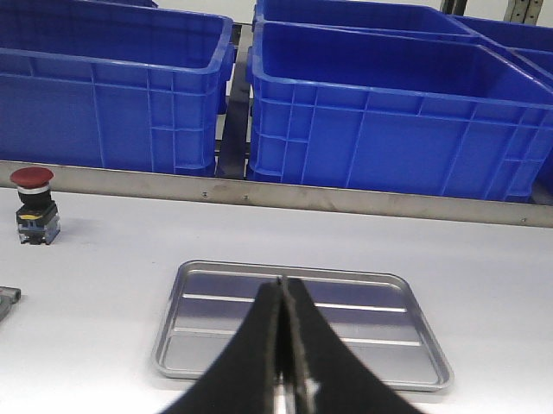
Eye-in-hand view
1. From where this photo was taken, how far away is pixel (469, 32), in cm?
Looks like 84.9 cm.
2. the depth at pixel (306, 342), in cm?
8.2 cm.
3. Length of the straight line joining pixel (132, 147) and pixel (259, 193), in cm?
Looks like 17.9 cm.
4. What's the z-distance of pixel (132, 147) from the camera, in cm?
About 56.2 cm.
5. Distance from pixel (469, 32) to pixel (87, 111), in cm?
Around 72.8 cm, point to point.
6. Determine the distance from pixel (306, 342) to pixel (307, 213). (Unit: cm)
approx 51.0 cm
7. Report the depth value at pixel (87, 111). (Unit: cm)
53.2 cm.
